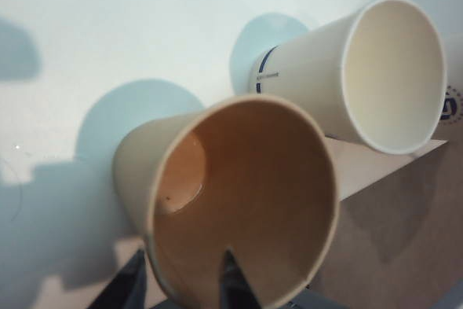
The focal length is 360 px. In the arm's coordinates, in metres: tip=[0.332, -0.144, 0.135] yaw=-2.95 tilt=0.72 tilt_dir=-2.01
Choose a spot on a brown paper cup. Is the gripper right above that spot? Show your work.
Brown paper cup: pixel (235, 175)
Spot straight below the gripper: (110, 201)
Error right in the picture ≈ 0.058 m
Error up in the picture ≈ 0.015 m
Picture right, in the arm's axes = (cos(yaw), sin(yaw)) = (cos(-2.95), sin(-2.95)) = (-0.982, -0.190)
Picture up, in the arm's axes = (-sin(yaw), cos(yaw)) = (0.190, -0.982)
Move = error right × picture right + error up × picture up = 0.058 × (-0.982, -0.190) + 0.015 × (0.190, -0.982) = (-0.054, -0.026) m
New position = tip + move = (0.332, -0.144) + (-0.054, -0.026) = (0.278, -0.170) m
Distance to move = √((-0.054)² + (-0.026)²) = 0.060 m
Lined up (within 0.02 m)? 0.060 ≥ 0.02, so no
